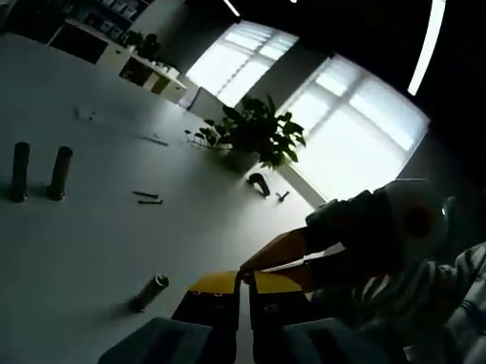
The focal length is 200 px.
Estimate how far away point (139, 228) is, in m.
0.255
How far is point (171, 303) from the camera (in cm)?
19.5
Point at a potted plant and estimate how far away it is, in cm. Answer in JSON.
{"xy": [256, 135], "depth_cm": 84.3}
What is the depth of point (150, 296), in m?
0.149
